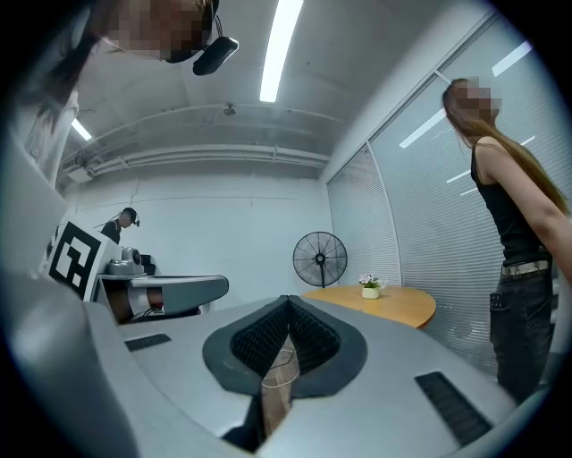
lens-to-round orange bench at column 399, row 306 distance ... 58 centimeters
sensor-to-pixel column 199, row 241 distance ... 191 centimeters
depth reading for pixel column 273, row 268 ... 207 centimeters
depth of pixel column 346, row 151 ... 179 centimeters
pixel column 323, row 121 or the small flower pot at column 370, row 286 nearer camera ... The small flower pot at column 370, row 286
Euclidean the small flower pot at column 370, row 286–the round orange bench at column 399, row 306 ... 26 centimeters
